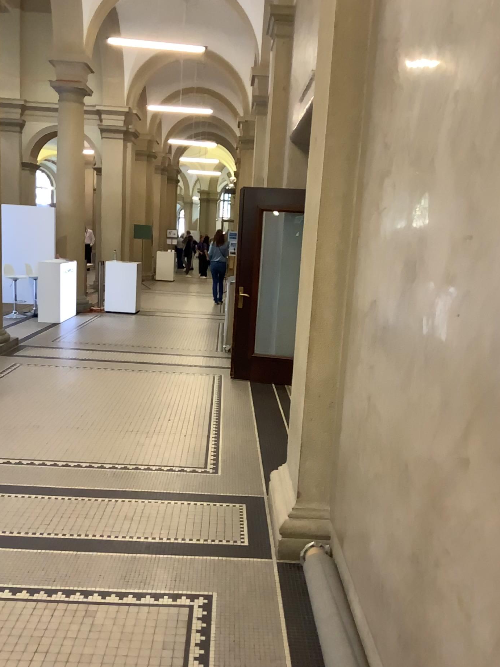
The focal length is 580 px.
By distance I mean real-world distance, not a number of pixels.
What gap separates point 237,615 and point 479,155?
6.88 ft

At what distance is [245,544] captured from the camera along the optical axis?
10.2 ft

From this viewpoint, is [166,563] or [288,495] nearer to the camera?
[166,563]

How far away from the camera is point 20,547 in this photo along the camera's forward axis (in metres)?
2.92

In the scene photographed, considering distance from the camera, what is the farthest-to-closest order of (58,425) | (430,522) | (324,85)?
(58,425) → (324,85) → (430,522)

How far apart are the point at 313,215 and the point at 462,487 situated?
5.95 ft

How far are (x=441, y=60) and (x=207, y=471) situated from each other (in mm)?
3017

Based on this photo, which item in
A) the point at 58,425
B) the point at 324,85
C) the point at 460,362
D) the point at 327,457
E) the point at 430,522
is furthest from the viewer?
the point at 58,425

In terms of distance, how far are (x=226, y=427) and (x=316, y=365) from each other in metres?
1.95

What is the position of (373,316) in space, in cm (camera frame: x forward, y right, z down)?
(235, 50, -7)

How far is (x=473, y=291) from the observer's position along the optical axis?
143cm

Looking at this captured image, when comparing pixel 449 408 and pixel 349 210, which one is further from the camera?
pixel 349 210

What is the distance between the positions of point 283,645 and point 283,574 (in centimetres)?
53

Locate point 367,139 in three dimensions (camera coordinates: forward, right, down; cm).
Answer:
(257, 52, -86)

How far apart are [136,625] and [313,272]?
72.0 inches

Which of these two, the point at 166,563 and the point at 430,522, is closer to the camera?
the point at 430,522

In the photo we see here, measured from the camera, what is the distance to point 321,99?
285 cm

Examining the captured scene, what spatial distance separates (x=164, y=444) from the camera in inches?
174

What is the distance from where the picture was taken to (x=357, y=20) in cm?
270

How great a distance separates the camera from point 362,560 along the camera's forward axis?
2.29m

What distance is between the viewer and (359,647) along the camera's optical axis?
2185 mm

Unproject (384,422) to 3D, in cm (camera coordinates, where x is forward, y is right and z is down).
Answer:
(212, 49, 33)

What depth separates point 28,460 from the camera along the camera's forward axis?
402cm
